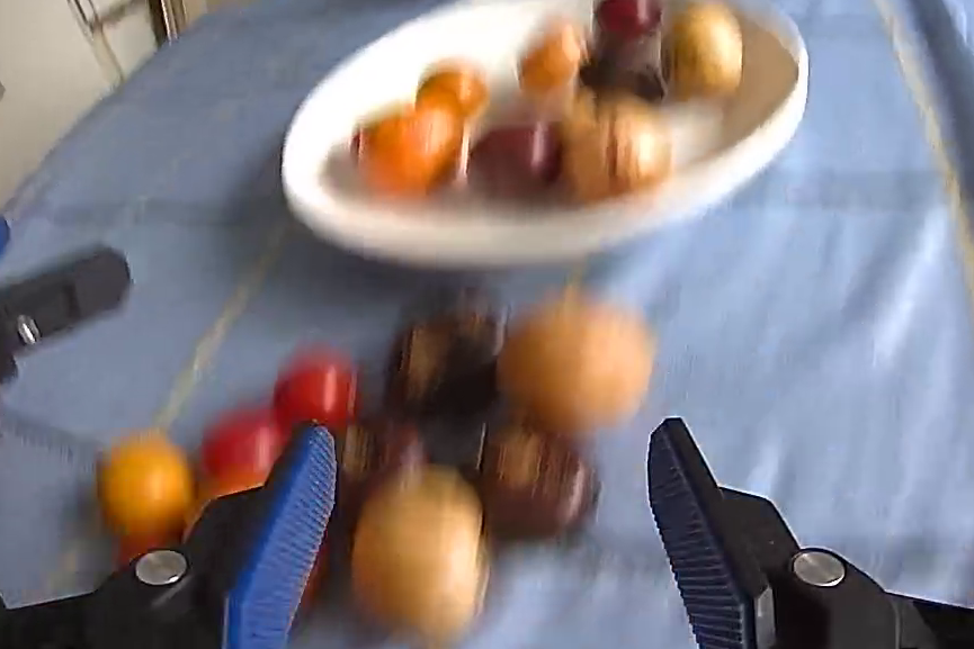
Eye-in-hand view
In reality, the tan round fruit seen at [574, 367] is 43 millimeters wide.
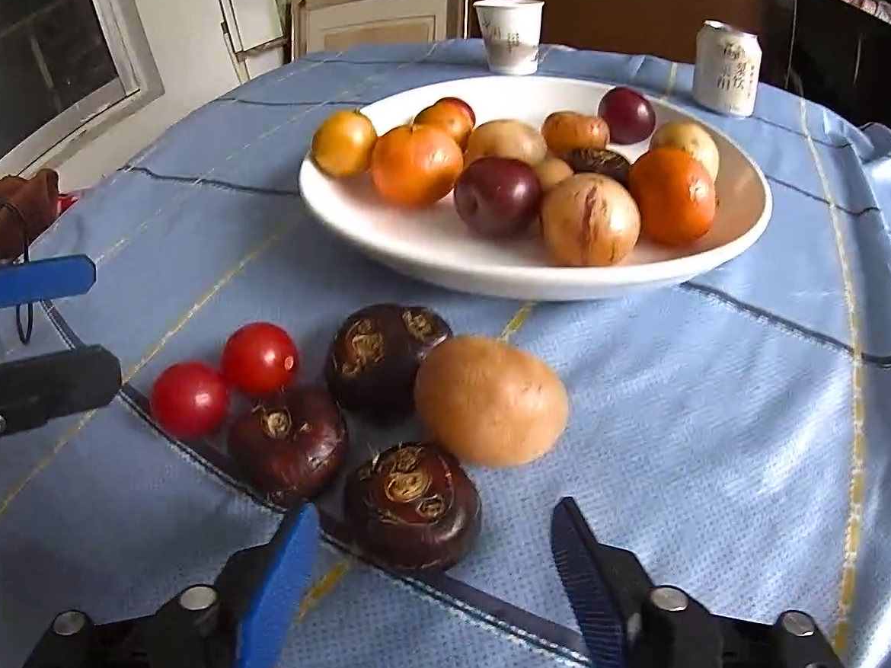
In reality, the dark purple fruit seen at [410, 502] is 39 millimeters wide.
